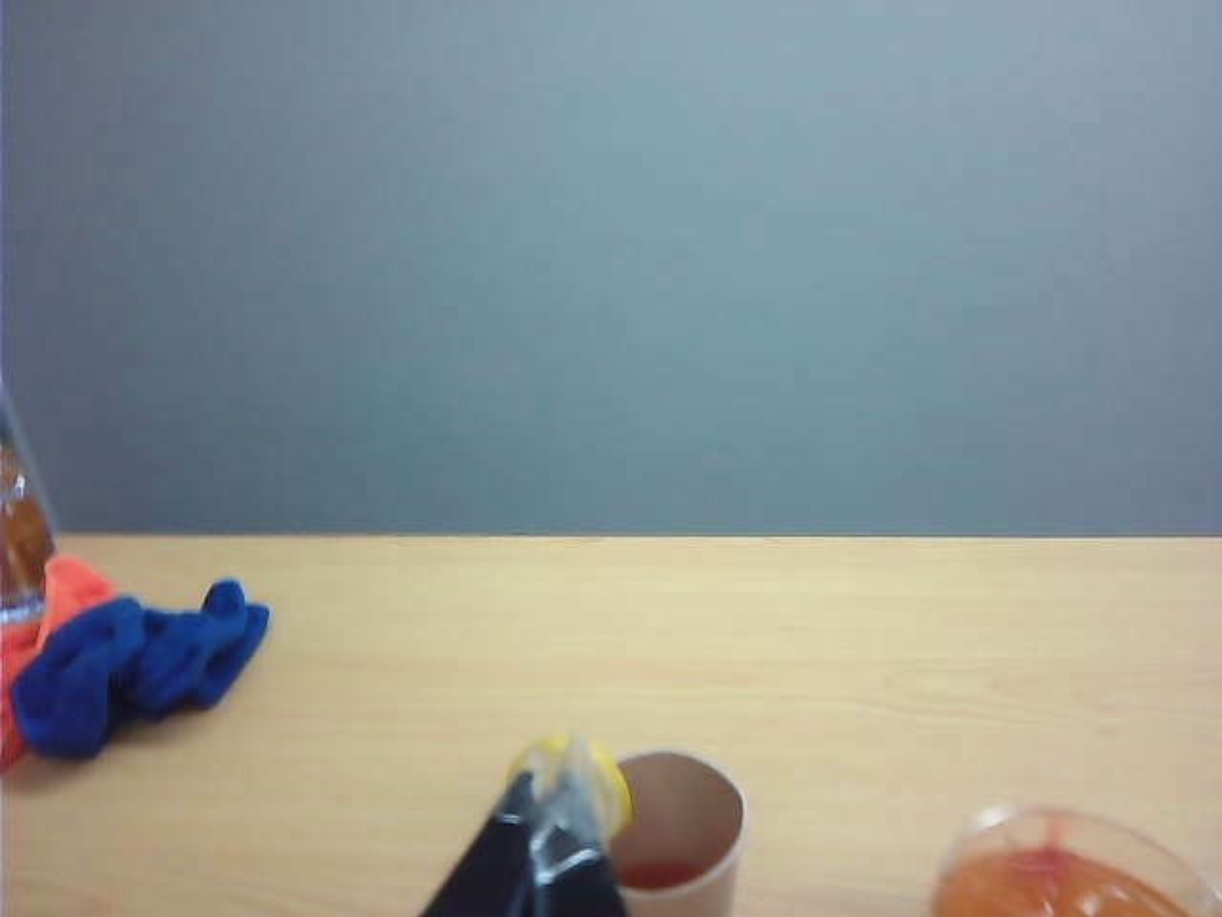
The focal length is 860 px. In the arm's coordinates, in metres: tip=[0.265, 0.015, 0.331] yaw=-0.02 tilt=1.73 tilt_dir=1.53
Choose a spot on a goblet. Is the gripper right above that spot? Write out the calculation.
Goblet: at (1070, 889)
Spot straight below the gripper: below the picture
Offset right in the picture ≈ 0.105 m
Offset up in the picture ≈ 0.086 m
Picture right, in the arm's axes = (cos(yaw), sin(yaw)) = (cos(-0.02), sin(-0.02)) = (1.000, -0.020)
Picture up, in the arm's axes = (-sin(yaw), cos(yaw)) = (0.020, 1.000)
Move = offset right × picture right + offset up × picture up = 0.105 × (1.000, -0.020) + 0.086 × (0.020, 1.000) = (0.107, 0.084) m
Goal = tip + move = (0.265, 0.015) + (0.107, 0.084) = (0.372, 0.099) m
Distance to move = √(0.107² + 0.084²) = 0.136 m
Lined up (within 0.02 m)? 0.136 ≥ 0.02, so no
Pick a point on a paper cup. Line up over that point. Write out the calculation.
Paper cup: at (692, 841)
Spot straight below the gripper: below the picture
Offset right in the picture ≈ 0.015 m
Offset up in the picture ≈ 0.234 m
Picture right, in the arm's axes = (cos(yaw), sin(yaw)) = (cos(-0.02), sin(-0.02)) = (1.000, -0.020)
Picture up, in the arm's axes = (-sin(yaw), cos(yaw)) = (0.020, 1.000)
Move = offset right × picture right + offset up × picture up = 0.015 × (1.000, -0.020) + 0.234 × (0.020, 1.000) = (0.020, 0.234) m
Goal = tip + move = (0.265, 0.015) + (0.020, 0.234) = (0.285, 0.249) m
Distance to move = √(0.020² + 0.234²) = 0.235 m
Lined up before moving (within 0.02 m)? 0.235 ≥ 0.02, so no
